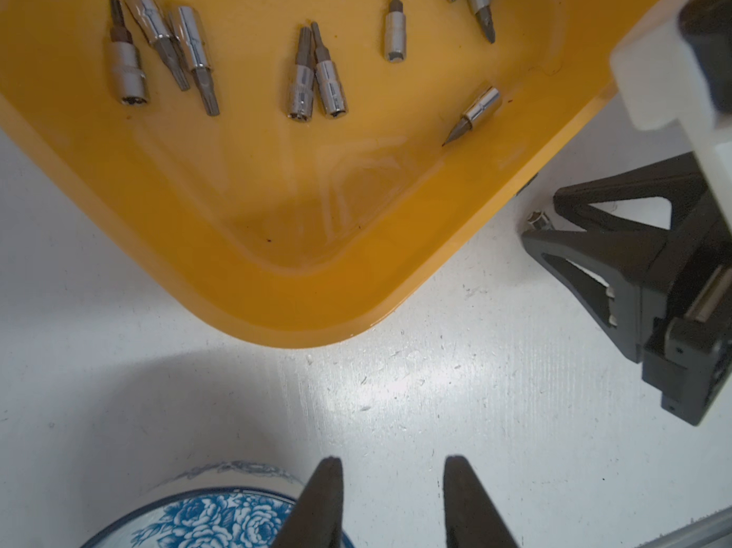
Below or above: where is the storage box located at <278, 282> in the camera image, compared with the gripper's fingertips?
The storage box located at <278, 282> appears above the gripper's fingertips in the camera image.

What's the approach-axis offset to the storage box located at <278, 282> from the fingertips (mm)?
Around 77 millimetres forward.

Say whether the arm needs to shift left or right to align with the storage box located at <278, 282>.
left

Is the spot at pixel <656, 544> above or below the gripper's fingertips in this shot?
In the shot, the spot at pixel <656, 544> is below the gripper's fingertips.

